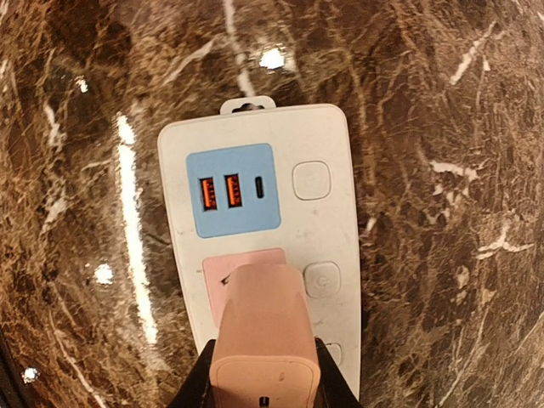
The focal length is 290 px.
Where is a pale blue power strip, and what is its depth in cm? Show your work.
Location: (250, 161)
Edge pixels: (191, 196), (276, 184)
Size in the image = sqrt((276 - 191)^2 + (196 - 184)^2) = 86 px
Physical size: about 3.5 cm
Distance = focal length * physical size / size in the image = 290 * 3.5 / 86 = 11.8 cm
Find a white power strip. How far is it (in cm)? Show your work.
Location: (257, 182)
Edge pixels: (176, 258), (358, 242)
Size in the image = sqrt((358 - 176)^2 + (258 - 242)^2) = 183 px
Physical size: about 8.0 cm
Distance = focal length * physical size / size in the image = 290 * 8.0 / 183 = 12.7 cm
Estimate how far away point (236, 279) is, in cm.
10.1
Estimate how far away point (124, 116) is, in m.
0.135
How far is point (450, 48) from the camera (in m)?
0.140
